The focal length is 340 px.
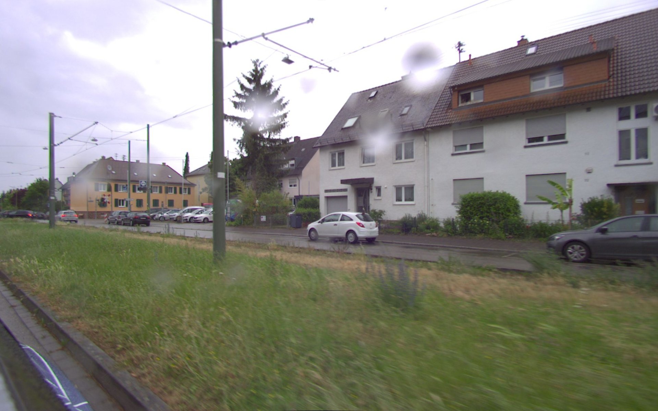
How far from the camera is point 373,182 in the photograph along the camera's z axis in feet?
79.5

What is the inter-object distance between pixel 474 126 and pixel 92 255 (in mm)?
19157

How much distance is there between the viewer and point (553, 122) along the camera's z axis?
17.3 metres

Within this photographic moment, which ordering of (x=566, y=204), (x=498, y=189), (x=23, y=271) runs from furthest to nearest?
(x=498, y=189) > (x=566, y=204) > (x=23, y=271)

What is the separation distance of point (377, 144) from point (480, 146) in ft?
22.5

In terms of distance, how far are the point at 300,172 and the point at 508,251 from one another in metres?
42.3

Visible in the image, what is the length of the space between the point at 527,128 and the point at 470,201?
4.84 m

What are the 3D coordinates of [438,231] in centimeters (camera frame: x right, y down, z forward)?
(617, 141, 1836)

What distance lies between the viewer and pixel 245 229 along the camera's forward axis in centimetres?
2744

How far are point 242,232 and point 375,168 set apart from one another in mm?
10966

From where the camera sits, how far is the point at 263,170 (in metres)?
29.2

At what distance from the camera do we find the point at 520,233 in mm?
15857

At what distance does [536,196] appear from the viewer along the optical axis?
17.8 m

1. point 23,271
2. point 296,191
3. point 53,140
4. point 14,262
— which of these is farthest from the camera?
point 296,191

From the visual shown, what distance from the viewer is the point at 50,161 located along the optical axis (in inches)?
794

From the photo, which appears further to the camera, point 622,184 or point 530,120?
point 530,120

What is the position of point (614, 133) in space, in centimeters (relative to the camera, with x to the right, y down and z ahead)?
(1330, -314, 1564)

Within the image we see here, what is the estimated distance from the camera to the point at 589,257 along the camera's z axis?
10061 mm

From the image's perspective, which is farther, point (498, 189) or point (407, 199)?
point (407, 199)

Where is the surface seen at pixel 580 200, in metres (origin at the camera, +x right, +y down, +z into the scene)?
(12.35, -0.17, 16.49)

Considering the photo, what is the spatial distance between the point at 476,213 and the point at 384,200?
7310 mm

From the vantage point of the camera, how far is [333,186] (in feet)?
87.7

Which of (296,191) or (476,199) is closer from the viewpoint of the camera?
(476,199)
